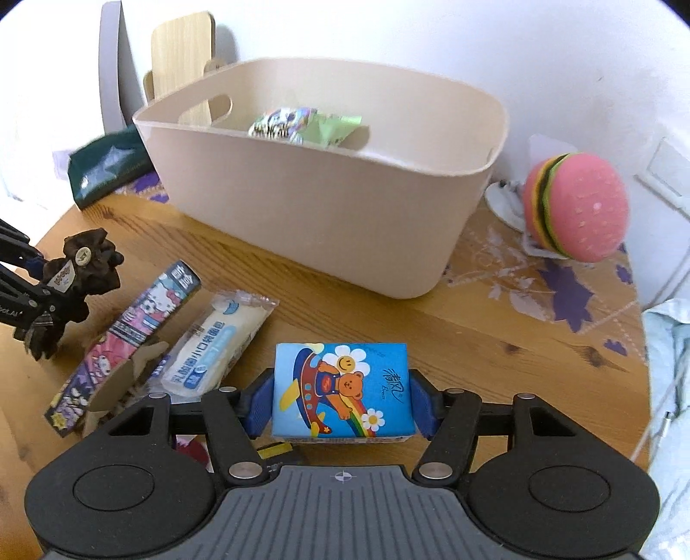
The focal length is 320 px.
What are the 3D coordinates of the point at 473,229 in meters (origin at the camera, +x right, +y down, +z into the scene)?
(0.128, -0.072, 0.285)

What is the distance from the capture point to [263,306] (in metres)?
0.225

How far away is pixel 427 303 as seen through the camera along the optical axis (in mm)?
236

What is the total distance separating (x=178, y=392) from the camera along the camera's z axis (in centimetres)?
14.7

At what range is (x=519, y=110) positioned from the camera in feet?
0.852

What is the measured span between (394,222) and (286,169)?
0.065m

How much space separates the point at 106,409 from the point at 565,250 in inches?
13.13

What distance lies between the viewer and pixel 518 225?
0.943 feet

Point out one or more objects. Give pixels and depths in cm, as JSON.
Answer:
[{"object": "counter", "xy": [496, 345], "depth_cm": 21.6}, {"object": "blue tissue pack", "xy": [341, 390], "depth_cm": 12.0}]

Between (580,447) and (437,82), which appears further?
(437,82)

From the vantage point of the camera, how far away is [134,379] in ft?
0.511

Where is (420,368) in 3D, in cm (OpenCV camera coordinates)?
(5.3, 4.1, 20.7)

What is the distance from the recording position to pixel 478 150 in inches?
10.25

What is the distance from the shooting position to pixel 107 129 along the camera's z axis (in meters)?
0.400

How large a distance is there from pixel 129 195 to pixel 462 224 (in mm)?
383

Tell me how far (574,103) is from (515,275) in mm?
206

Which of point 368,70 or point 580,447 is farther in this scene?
point 368,70
